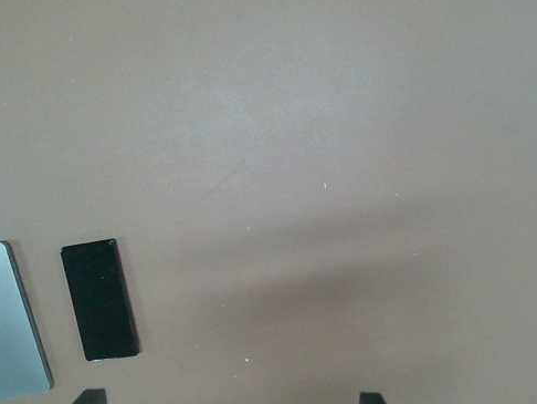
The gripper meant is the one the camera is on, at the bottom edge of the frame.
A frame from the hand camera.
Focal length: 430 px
- Give me the fingertip distance to the phone at (92, 263).
- 44.1 cm
